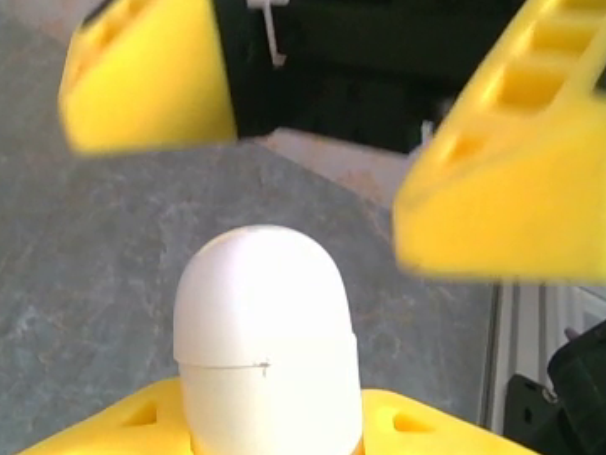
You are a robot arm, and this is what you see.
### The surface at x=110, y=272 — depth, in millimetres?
Looks like 517 millimetres.

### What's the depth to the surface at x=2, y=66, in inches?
The camera is 26.3 inches from the surface at x=2, y=66.

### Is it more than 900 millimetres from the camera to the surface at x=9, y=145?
no

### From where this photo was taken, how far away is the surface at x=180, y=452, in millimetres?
About 71 millimetres.

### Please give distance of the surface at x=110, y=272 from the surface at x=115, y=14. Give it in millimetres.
Best guess: 366 millimetres.

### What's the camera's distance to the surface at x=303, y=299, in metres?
The depth is 0.073 metres.

